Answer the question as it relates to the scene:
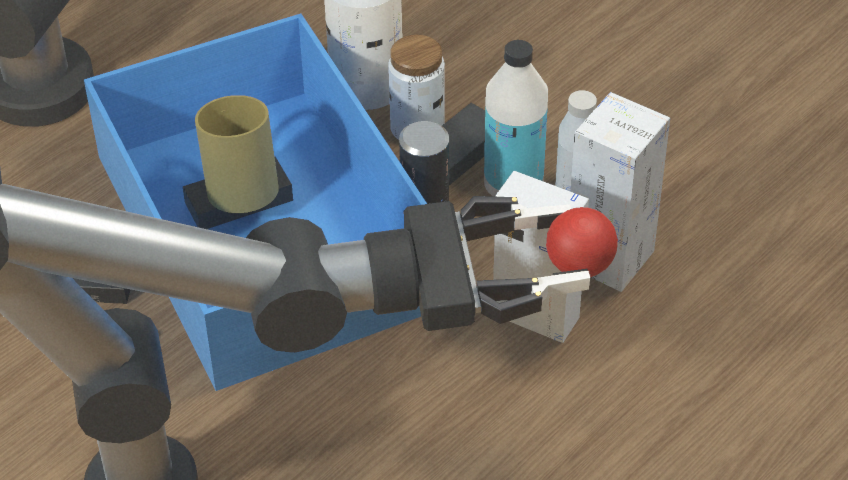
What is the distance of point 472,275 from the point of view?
162.4cm

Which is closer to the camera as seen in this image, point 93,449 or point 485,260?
point 93,449

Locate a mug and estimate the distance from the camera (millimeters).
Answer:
(237, 153), 1916 millimeters

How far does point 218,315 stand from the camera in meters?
1.774

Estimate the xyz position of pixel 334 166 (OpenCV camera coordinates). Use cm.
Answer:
(-10.2, -8.4, 206.9)

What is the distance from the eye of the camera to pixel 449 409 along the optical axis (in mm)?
1832

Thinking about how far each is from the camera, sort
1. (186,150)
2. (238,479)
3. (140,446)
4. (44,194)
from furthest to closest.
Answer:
(186,150) > (238,479) > (140,446) > (44,194)

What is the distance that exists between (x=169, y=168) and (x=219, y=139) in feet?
0.597

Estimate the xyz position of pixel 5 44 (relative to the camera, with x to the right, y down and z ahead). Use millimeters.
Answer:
(-472, -221, 2042)

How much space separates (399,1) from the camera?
81.03 inches

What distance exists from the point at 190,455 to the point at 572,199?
449 millimetres

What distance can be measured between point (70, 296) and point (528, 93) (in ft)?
2.002

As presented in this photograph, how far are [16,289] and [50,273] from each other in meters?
0.032

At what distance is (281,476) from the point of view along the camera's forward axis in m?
1.778

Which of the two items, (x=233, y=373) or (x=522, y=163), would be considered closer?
(x=233, y=373)

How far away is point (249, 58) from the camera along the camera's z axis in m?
2.078

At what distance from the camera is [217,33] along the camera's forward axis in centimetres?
223.5

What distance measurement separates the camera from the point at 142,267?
1.506 metres

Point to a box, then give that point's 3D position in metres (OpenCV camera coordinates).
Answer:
[622,178], at (0.200, -0.062, 1.821)
